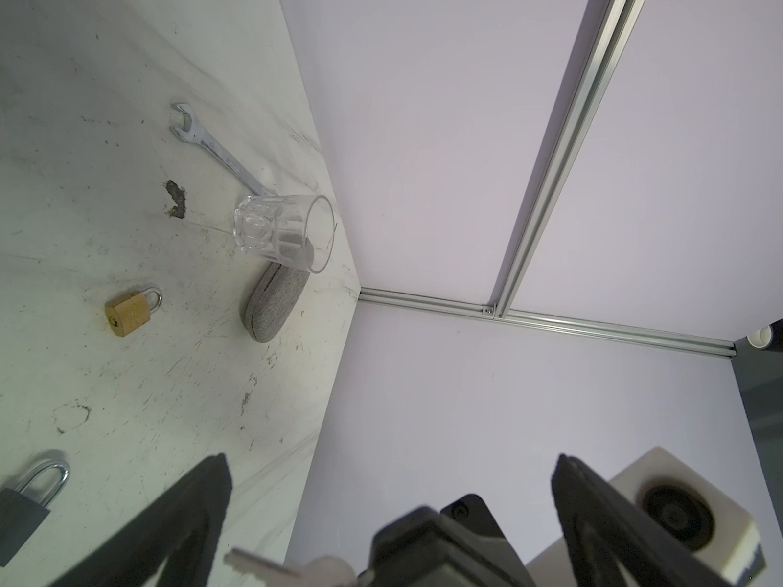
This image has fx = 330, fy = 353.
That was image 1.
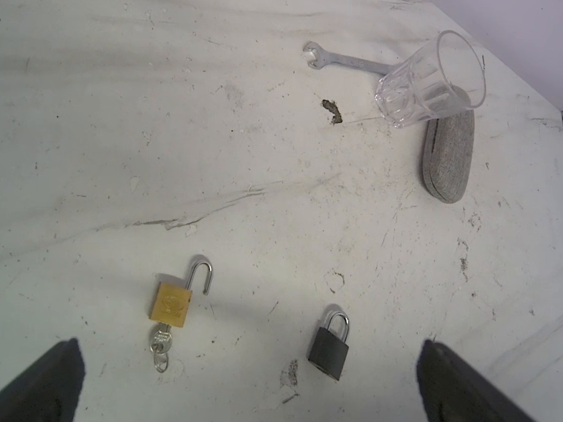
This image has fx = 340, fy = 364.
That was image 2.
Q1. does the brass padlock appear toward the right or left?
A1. left

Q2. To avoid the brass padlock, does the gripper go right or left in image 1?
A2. right

